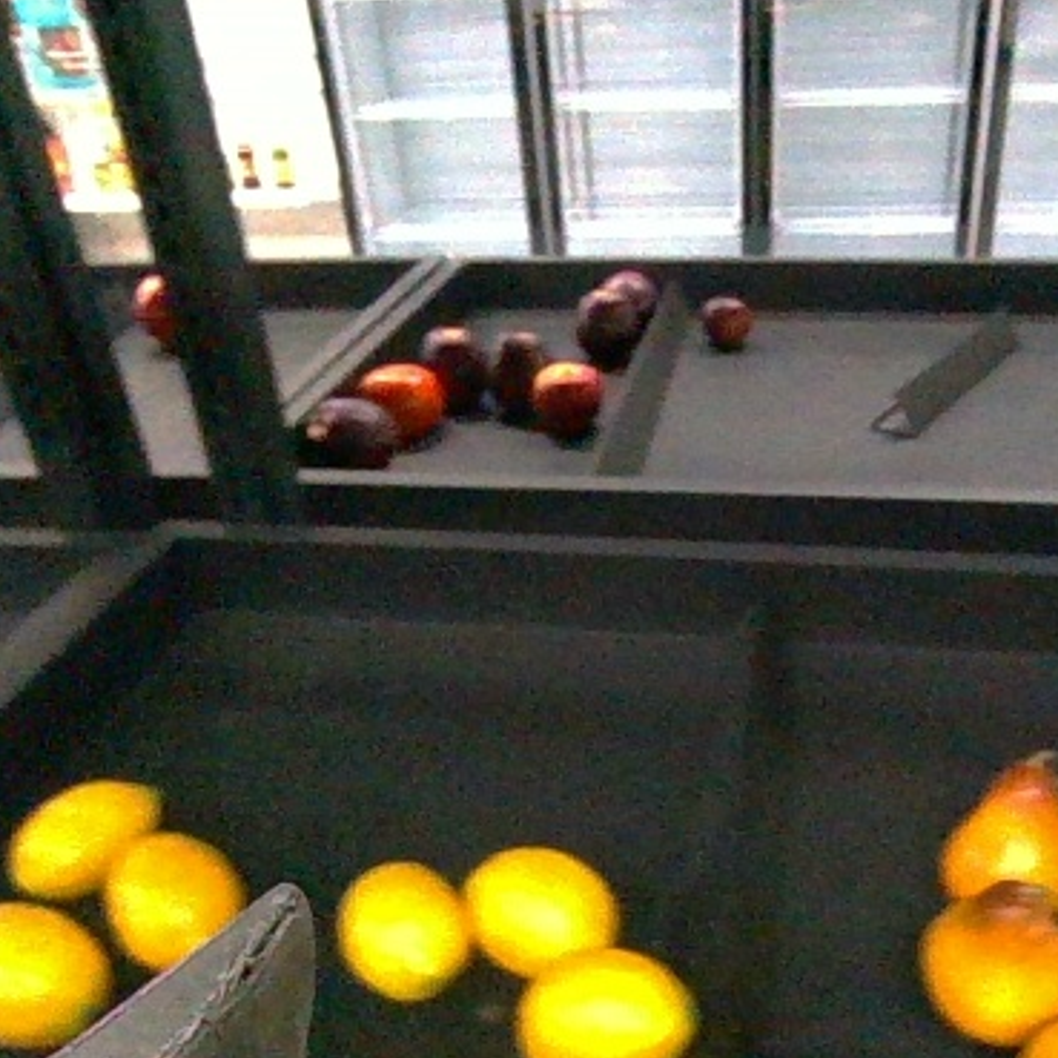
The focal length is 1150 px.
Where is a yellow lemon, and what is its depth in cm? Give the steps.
Position in the image: (64, 847)
Edge pixels: (25, 892), (128, 784)
Size in pixels = √((128 - 25)² + (892 - 784)²) = 149 px
Real size ≈ 8.5 cm
Distance from the camera = focal length × real size / size in pixels = 1150 × 8.5 / 149 = 65.6 cm
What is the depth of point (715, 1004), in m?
0.562
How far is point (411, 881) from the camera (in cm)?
61.6
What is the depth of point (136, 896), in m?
0.602
